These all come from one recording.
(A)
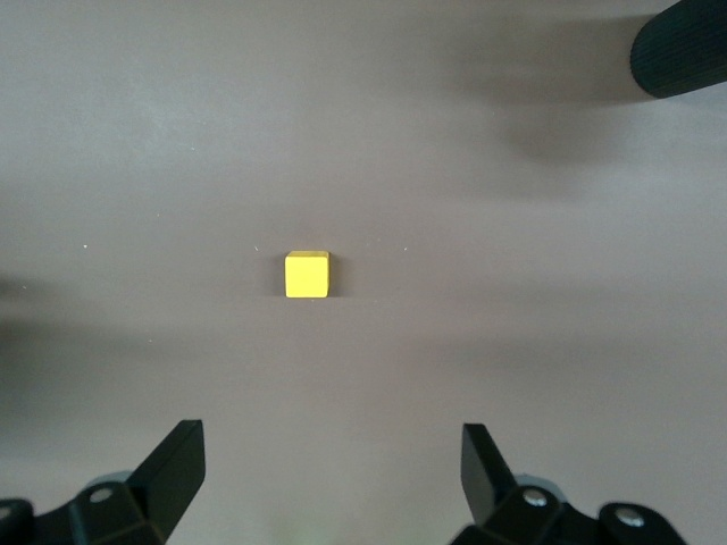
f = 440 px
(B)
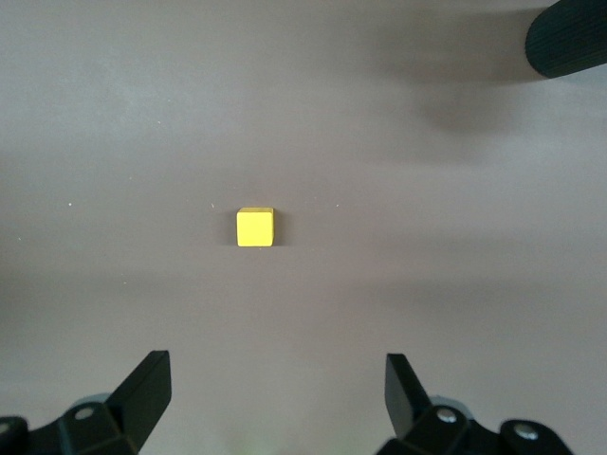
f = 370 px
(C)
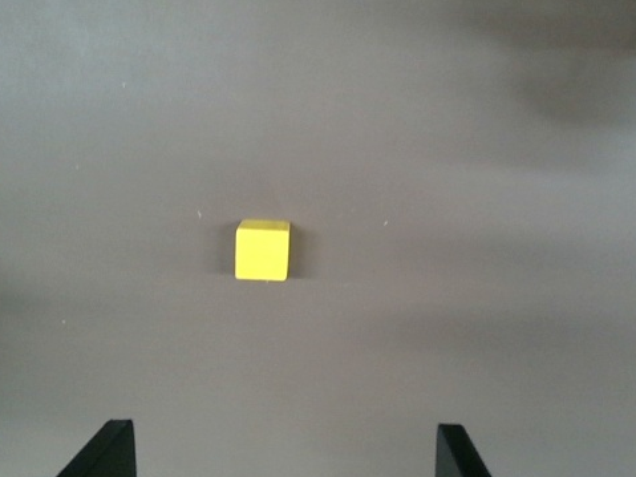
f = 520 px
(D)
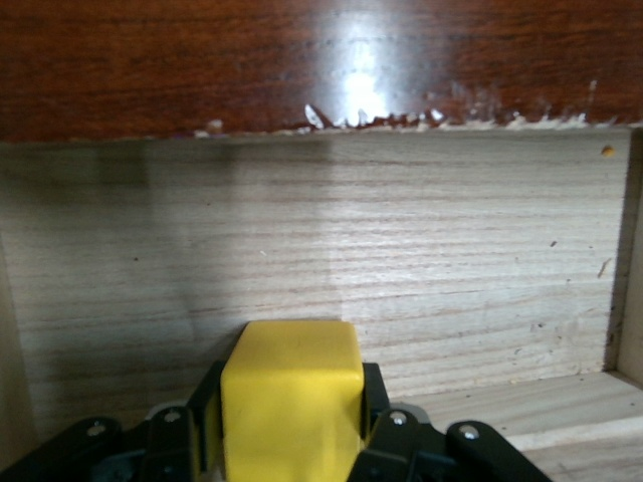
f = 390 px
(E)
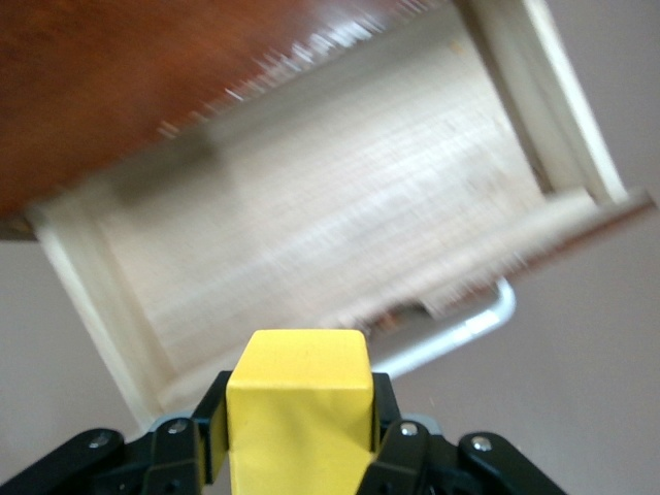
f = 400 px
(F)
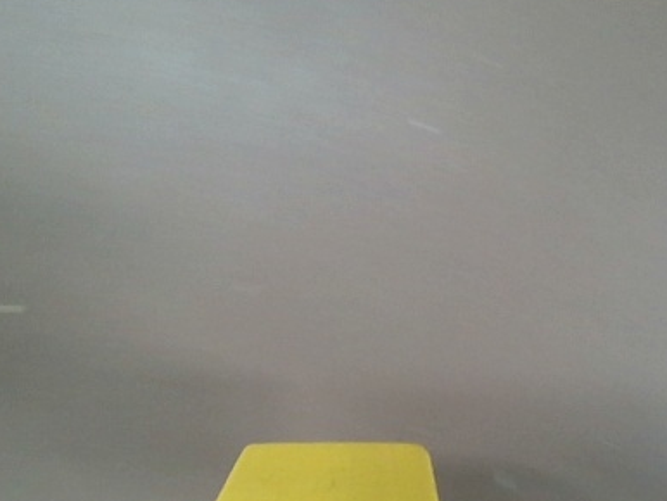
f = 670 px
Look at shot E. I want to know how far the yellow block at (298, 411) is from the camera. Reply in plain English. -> Its depth is about 13.0 cm.
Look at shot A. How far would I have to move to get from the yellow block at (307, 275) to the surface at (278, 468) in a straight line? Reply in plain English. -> Approximately 30.2 cm.
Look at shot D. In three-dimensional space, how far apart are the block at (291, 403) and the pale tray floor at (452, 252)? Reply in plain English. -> It's about 11.2 cm.
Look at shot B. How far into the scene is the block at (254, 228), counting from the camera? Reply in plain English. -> About 51.8 cm from the camera.
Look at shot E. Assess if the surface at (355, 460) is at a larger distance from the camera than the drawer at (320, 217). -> no
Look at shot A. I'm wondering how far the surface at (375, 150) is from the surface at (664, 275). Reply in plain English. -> It's about 41.2 cm.
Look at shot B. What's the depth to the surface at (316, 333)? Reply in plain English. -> Depth: 60.6 cm.
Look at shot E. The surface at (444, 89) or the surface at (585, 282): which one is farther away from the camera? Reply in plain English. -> The surface at (585, 282) is further away.
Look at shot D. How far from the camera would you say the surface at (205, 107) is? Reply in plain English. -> 8.1 cm, roughly.
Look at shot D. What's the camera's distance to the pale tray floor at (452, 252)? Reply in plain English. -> Estimated at 19.6 cm.
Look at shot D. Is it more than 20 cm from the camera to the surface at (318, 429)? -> no
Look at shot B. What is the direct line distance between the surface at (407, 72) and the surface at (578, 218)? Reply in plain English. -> Roughly 35.1 cm.
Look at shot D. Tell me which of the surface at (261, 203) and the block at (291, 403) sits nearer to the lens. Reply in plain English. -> Going with the block at (291, 403).
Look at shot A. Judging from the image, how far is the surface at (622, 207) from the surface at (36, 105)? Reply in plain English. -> Straight line: 73.7 cm.
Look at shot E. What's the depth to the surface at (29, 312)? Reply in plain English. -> 39.6 cm.
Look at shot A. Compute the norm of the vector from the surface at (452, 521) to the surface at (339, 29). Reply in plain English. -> The distance is about 68.6 cm.
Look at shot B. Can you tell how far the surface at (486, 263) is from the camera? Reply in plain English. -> About 58.2 cm from the camera.
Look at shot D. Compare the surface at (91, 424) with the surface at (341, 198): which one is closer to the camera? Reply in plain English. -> The surface at (91, 424) is closest.
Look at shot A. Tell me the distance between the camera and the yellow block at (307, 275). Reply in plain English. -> 51.9 cm.
